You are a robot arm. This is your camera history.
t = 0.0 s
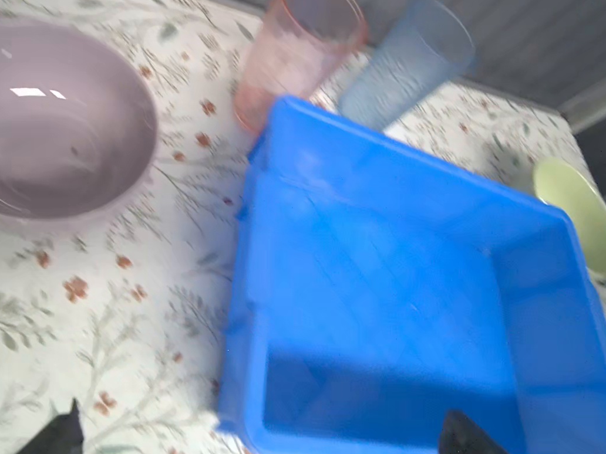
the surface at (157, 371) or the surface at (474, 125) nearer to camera the surface at (157, 371)
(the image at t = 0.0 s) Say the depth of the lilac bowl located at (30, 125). 30.2 cm
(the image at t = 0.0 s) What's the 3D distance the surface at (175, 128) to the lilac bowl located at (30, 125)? 12.4 cm
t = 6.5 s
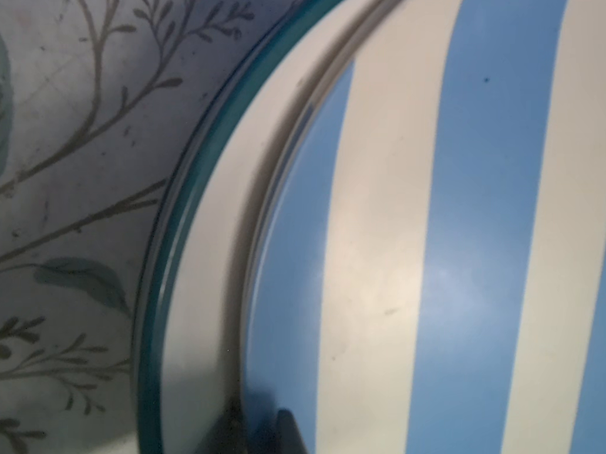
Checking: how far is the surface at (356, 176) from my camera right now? 9.3 cm
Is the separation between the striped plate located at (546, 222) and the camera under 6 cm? no
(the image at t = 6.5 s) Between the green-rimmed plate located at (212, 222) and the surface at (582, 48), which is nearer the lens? the green-rimmed plate located at (212, 222)
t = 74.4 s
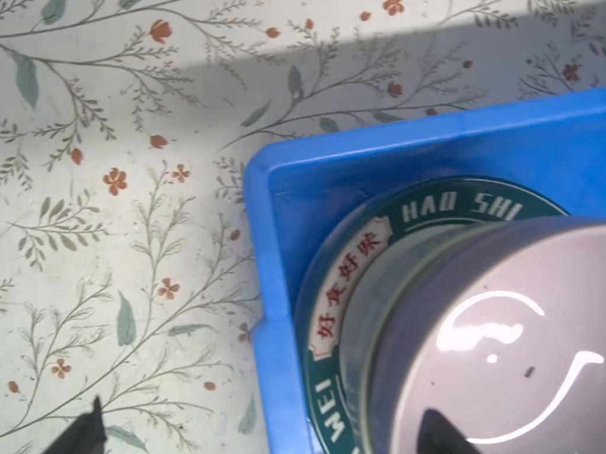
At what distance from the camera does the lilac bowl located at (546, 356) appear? 21.6 cm
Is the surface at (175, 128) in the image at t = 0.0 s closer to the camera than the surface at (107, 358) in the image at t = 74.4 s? no
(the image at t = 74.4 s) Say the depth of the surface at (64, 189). 25.5 cm
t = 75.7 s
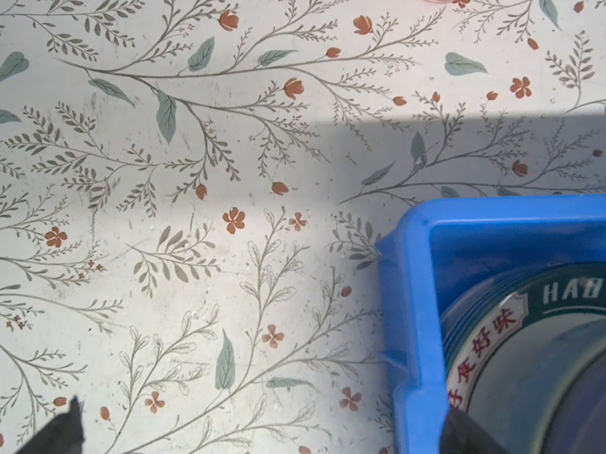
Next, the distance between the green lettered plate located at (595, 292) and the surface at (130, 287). 28.6 cm
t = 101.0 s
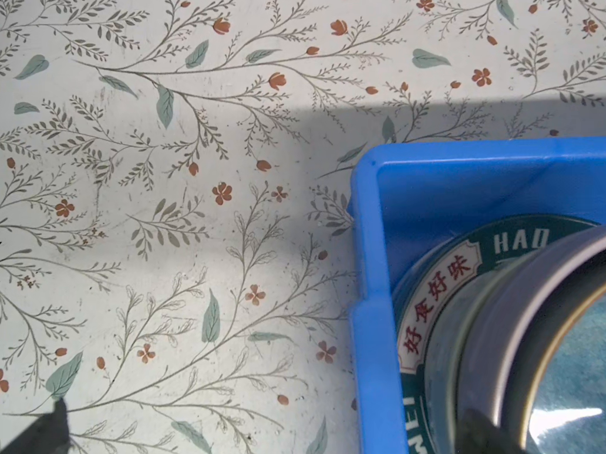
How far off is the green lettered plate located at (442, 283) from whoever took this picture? 25.7 cm
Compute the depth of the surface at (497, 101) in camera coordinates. 34.3 cm
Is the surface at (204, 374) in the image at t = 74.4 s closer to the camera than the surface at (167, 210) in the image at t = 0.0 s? yes
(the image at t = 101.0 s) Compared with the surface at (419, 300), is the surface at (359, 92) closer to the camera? no
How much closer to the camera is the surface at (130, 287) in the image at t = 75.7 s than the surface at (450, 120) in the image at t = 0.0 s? 35.2 cm
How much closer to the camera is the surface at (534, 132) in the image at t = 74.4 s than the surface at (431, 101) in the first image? 37.9 cm
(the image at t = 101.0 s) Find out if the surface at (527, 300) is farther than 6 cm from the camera yes
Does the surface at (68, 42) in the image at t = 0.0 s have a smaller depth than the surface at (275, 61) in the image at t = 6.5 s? no
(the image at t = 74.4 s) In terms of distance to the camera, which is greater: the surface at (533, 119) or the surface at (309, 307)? the surface at (309, 307)
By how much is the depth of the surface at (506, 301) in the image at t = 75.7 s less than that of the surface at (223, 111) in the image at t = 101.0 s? 9.0 cm
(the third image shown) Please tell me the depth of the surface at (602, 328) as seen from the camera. 20.2 cm
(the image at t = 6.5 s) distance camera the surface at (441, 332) 11.6 cm
